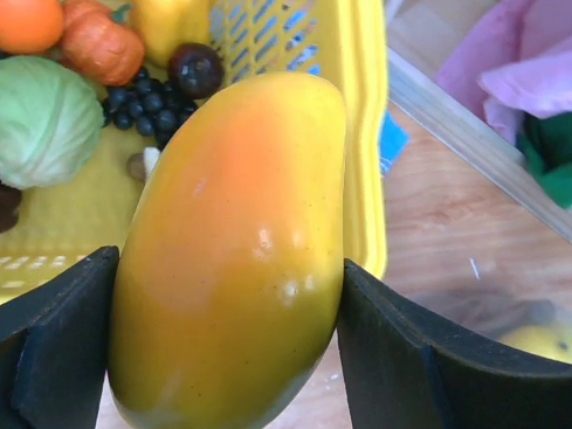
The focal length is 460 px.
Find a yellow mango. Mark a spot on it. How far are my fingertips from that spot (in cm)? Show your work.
Where the fingertips would meet: pixel (226, 260), depth ≈ 14.9 cm
Yellow mango: pixel (229, 281), depth ≈ 10.9 cm
Forward = object depth - fingertip depth = 10.9 - 14.9 = -4.0 cm
Right of the fingertips ≈ 0.1 cm
Down from the fingertips ≈ 0.0 cm
Distance = sqrt(forward^2 + right^2 + down^2) = sqrt((-4.0)^2 + 0.1^2 + 0.0^2) = 4.0 cm
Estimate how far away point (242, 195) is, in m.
0.115
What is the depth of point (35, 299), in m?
0.097
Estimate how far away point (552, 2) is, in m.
0.483
